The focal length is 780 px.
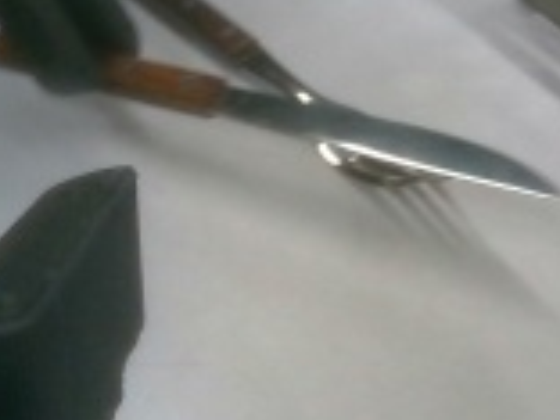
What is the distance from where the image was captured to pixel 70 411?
0.245 feet

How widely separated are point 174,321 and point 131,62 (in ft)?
0.287

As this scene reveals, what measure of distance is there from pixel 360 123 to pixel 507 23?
9.9cm

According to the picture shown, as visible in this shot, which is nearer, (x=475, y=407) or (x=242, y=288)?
(x=475, y=407)

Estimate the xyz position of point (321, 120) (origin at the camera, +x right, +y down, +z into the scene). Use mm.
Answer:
(13, -27, 231)

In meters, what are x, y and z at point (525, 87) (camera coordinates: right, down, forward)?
(0.086, -0.043, 0.268)

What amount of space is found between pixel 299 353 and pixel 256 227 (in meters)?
0.046

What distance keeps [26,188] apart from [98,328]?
20.1 centimetres

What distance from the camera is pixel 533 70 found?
273 millimetres

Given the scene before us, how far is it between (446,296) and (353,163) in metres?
0.058

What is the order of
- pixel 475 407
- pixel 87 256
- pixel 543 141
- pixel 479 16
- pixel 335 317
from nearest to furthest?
pixel 87 256
pixel 475 407
pixel 335 317
pixel 543 141
pixel 479 16

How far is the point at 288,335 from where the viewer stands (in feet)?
0.729

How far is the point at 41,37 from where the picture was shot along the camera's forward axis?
9.56 inches

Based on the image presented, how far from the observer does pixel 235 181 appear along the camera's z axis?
260 mm

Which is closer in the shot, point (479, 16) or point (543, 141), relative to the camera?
point (543, 141)

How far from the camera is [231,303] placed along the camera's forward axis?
0.757 ft

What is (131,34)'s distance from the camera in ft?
0.869

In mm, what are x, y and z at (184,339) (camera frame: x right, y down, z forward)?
(-27, 36, 226)

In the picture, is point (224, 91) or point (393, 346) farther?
point (224, 91)

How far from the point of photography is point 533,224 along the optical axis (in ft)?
0.764

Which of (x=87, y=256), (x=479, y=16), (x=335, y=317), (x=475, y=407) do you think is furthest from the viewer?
(x=479, y=16)

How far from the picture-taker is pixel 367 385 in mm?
209

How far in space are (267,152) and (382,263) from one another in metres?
0.060
